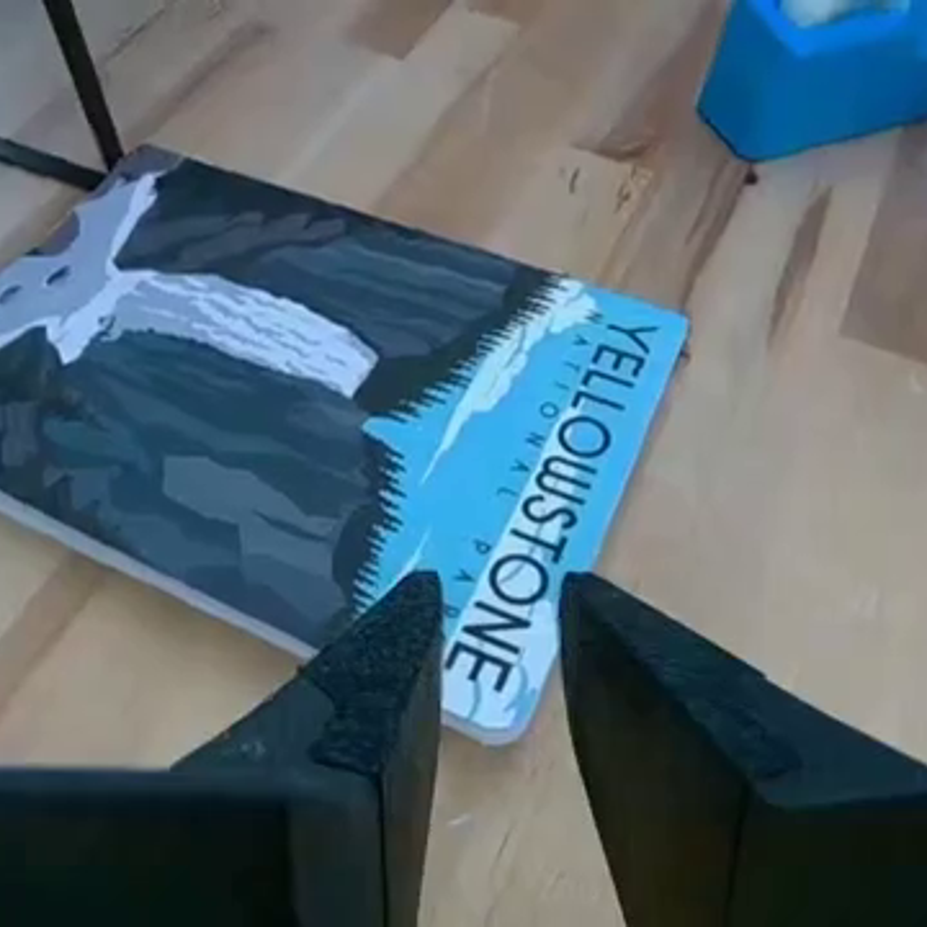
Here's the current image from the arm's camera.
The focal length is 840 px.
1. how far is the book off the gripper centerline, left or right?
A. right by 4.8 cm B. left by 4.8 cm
B
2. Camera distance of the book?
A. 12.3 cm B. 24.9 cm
B
